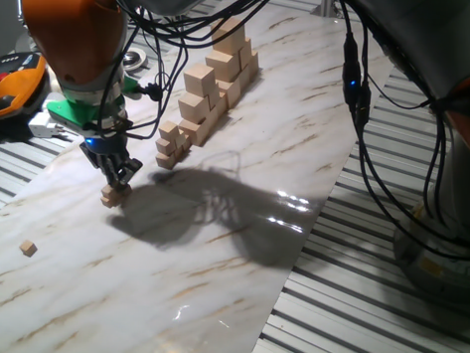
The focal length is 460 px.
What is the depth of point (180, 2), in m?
0.559
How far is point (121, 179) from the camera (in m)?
0.902
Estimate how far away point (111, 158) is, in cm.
85.7
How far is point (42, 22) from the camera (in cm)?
60.6
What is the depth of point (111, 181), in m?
0.947
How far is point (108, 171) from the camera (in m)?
0.923
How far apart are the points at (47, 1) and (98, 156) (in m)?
0.336
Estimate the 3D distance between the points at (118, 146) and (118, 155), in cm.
2.1
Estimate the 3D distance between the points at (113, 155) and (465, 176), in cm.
60.2
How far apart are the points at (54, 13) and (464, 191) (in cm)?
61.7
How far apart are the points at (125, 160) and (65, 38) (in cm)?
28.5
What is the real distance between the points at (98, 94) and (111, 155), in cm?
16.7
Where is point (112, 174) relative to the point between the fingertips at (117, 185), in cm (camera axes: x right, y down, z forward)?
-0.8, -2.3, -0.7
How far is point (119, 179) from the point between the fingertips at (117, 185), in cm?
5.3
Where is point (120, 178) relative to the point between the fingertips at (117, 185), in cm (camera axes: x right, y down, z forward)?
2.1, -1.5, -4.9
